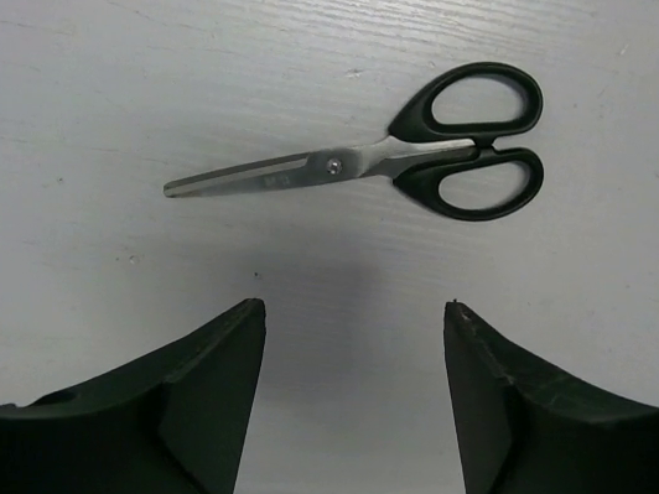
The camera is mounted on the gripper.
The Euclidean distance from the gripper fingertips to the scissors is 83 mm.
